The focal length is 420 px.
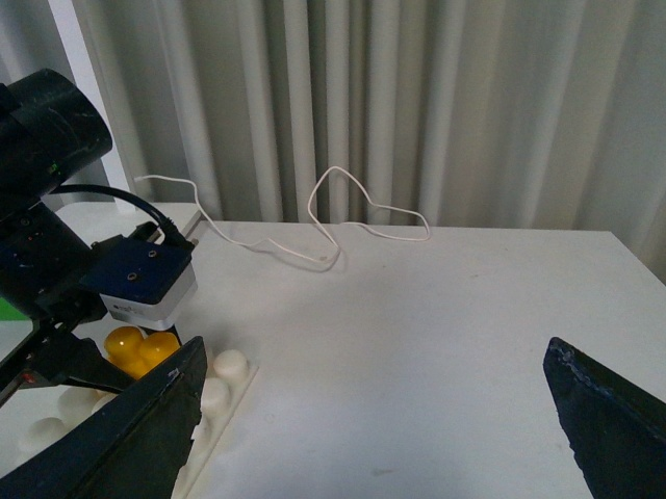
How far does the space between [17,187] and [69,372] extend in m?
0.10

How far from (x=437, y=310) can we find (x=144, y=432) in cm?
38.3

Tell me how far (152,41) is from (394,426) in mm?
558

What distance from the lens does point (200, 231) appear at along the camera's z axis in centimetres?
58.6

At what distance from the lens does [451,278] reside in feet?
1.57

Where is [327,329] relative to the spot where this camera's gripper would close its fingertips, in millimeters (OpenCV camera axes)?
(-14, 51, 306)

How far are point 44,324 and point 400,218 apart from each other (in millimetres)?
474

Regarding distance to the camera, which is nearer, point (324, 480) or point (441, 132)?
point (324, 480)

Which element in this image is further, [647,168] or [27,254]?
[647,168]

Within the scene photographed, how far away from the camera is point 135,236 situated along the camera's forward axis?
0.885ft

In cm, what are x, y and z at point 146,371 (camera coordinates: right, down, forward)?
(-12.8, 8.0, 28.2)

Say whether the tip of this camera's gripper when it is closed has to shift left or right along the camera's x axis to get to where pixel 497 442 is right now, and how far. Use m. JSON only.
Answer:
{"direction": "right", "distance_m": 0.112}

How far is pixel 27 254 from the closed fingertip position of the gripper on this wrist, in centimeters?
21.3

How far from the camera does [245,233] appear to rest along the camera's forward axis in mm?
578

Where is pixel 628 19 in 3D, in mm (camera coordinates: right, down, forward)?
(340, -272, 474)

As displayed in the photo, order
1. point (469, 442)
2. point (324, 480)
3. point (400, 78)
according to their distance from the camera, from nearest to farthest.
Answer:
point (324, 480) → point (469, 442) → point (400, 78)

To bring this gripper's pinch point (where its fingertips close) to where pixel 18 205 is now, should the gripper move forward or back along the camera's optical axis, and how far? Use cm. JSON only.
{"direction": "forward", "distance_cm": 11.4}

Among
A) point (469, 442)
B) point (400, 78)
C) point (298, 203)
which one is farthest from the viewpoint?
point (298, 203)

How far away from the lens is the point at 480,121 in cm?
54.8

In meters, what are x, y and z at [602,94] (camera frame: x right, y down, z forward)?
(0.339, -0.203, 0.518)

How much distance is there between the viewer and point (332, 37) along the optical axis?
1.605ft

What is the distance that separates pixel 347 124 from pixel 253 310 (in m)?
0.28

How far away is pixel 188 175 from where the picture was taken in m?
0.64

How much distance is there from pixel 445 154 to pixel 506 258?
15.8 centimetres

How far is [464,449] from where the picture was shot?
29.5 cm

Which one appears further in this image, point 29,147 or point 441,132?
point 441,132

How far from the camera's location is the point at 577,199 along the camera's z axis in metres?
0.60
